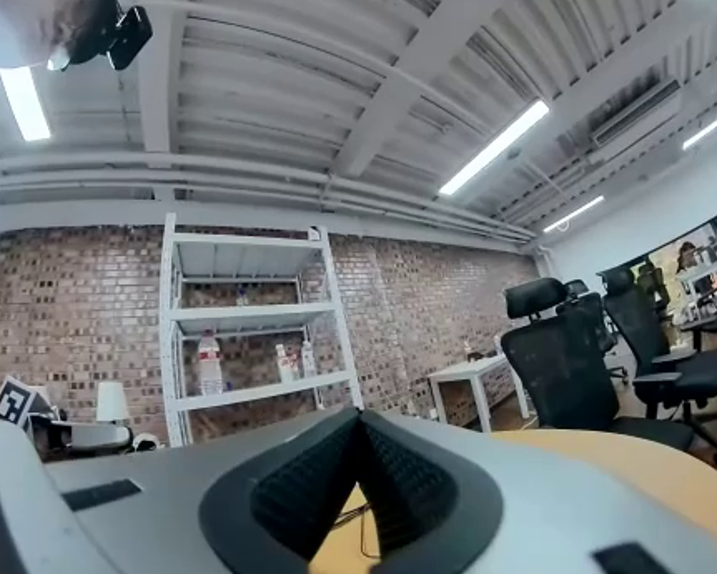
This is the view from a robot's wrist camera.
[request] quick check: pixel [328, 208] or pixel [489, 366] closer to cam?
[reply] pixel [489, 366]
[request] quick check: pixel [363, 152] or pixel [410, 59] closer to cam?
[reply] pixel [410, 59]
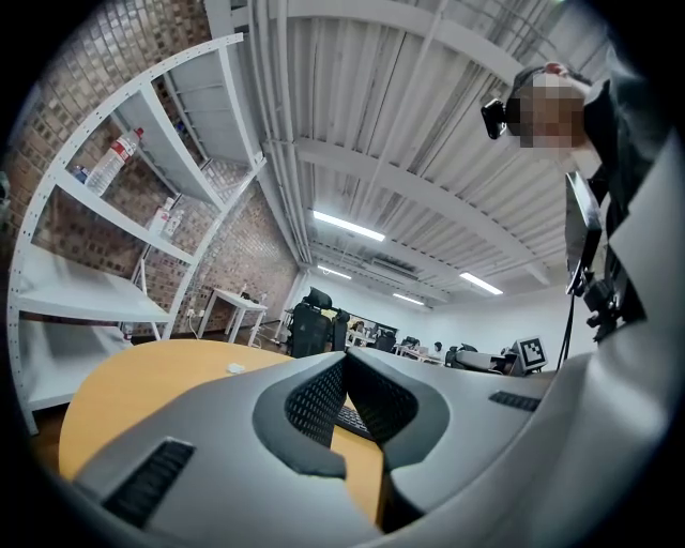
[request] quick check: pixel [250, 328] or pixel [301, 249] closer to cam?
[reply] pixel [250, 328]
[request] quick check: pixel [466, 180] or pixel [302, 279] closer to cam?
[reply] pixel [466, 180]
